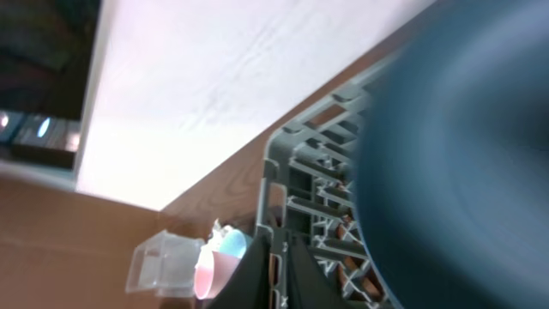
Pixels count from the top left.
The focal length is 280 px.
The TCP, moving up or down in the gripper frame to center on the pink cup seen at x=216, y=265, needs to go 27 centimeters down.
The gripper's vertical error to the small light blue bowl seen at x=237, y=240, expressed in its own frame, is 28 centimeters down.
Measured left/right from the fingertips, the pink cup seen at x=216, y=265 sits 9 centimeters left.
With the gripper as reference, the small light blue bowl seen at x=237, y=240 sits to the left.
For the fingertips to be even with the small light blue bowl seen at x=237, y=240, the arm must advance 32 centimeters.
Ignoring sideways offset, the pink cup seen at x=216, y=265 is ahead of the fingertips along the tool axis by 25 centimeters.
